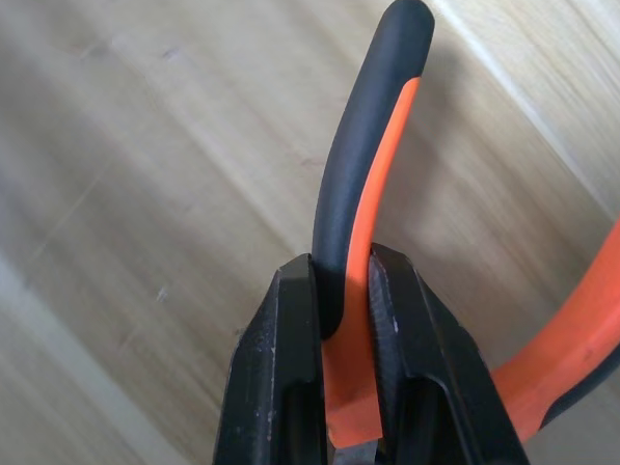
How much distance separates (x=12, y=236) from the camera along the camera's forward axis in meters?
0.106

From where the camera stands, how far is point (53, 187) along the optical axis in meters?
0.107

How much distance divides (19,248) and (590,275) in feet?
0.471

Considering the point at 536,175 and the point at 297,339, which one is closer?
the point at 297,339

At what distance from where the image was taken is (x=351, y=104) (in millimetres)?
91

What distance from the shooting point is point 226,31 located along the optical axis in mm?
115

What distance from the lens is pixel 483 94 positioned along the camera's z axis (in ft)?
0.411

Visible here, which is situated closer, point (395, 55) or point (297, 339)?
point (297, 339)

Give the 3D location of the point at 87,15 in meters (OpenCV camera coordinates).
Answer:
(-0.061, -0.060, 0.110)

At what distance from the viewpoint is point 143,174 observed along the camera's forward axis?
11.1cm

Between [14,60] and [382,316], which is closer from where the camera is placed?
[382,316]

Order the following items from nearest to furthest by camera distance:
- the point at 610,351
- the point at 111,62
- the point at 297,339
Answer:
1. the point at 297,339
2. the point at 610,351
3. the point at 111,62

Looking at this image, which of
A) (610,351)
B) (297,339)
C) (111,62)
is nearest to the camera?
(297,339)

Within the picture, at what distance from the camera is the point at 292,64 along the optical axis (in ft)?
0.384

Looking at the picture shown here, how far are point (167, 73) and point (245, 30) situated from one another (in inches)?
1.00

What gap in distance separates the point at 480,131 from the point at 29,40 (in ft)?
0.428

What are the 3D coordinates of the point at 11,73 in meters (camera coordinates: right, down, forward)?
(-0.079, -0.043, 0.106)

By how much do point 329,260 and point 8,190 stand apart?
0.087m

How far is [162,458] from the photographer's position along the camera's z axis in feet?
0.363

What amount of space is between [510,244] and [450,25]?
70 millimetres

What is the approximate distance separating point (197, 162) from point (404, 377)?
0.261ft

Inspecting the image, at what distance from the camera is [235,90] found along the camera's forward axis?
0.115 meters

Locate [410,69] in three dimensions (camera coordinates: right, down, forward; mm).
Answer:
(22, -36, 89)
